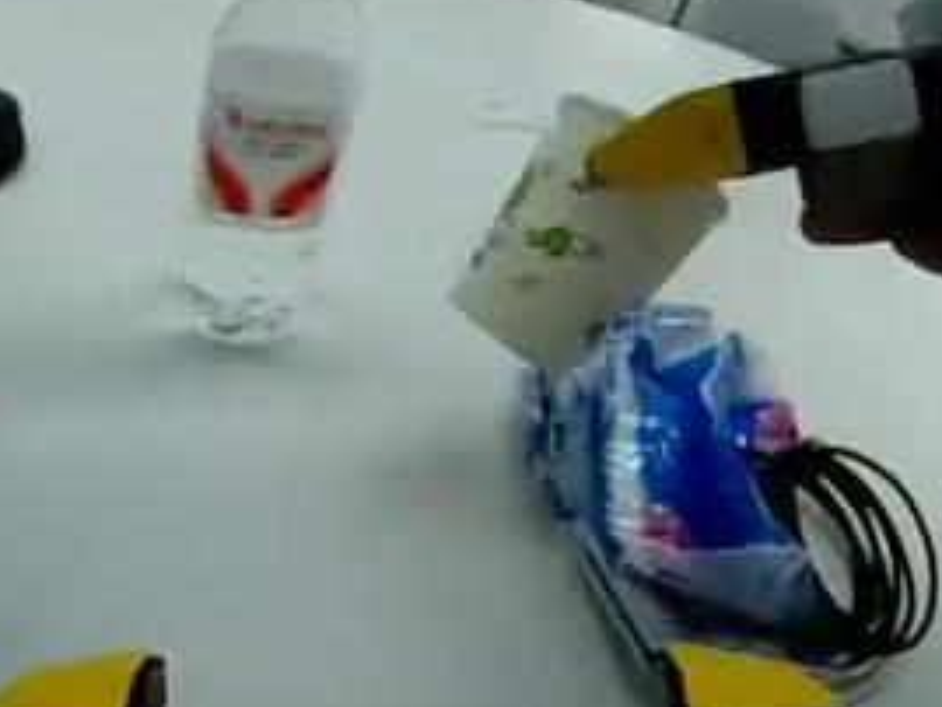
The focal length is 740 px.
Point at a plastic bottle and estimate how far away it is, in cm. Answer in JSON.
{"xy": [292, 43], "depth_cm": 22.7}
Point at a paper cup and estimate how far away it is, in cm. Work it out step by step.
Pixel: (572, 253)
Edges: (513, 191), (649, 296)
Span in pixels = √((649 − 513)² + (296 − 191)²) = 172 px
Actual span ≈ 5.5 cm
Distance = focal length × actual span / span in pixels = 740 × 5.5 / 172 = 23.7 cm
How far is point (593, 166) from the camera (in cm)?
20.7
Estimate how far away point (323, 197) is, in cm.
27.1
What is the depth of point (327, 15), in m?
0.23
